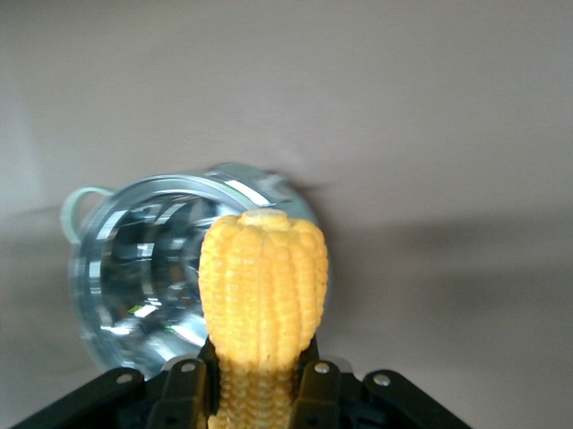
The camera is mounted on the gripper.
Operator: Say whether the point at (332, 88) is located less than 87cm from the camera that shot this.
Robot: Yes
Operator: Who's farther from the camera here, the point at (432, 221) or the point at (210, 305)?
Robot: point at (432, 221)
Operator: For this image, is the camera closer to the point at (9, 286) or not, when compared with the point at (326, 327)?
Robot: No
Operator: Tell me the distance from the viewpoint to the point at (416, 309). [centimeters]
Robot: 39.9
Operator: Camera distance of the point at (220, 180) (centimeters)?
Robot: 30.0
